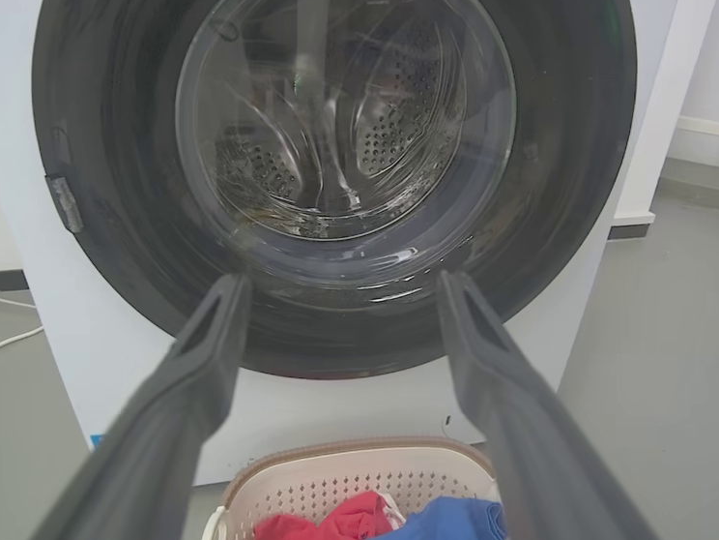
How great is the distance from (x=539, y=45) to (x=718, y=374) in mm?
787

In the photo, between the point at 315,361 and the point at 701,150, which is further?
the point at 701,150

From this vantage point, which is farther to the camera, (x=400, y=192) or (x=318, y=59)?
(x=400, y=192)

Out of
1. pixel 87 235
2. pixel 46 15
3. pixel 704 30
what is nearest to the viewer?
pixel 46 15

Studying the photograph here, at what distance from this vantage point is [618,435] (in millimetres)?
733

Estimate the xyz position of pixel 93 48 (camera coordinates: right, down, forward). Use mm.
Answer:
(-187, -155, 325)

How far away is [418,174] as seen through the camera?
0.494 metres

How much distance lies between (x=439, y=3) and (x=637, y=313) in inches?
34.59

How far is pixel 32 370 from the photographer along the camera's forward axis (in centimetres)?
84.8

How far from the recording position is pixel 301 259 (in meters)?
0.499

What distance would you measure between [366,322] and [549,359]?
281 mm

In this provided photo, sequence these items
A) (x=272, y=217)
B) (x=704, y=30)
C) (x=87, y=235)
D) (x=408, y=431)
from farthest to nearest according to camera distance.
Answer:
1. (x=704, y=30)
2. (x=408, y=431)
3. (x=272, y=217)
4. (x=87, y=235)

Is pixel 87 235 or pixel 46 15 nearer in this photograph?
pixel 46 15

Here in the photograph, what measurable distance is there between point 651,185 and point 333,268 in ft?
3.676

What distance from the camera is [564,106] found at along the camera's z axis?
1.321 ft

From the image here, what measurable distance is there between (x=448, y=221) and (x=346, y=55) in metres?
0.197

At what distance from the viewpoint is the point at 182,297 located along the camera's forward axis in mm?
436

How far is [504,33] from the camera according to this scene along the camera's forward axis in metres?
0.375

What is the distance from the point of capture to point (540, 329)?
1.927 ft

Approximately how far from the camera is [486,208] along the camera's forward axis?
0.470 metres

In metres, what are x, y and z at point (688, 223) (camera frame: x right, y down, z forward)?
(0.985, -0.140, 1.389)

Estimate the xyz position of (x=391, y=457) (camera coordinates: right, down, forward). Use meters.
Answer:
(0.036, 0.214, 0.548)

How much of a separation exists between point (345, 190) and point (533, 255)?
0.201m
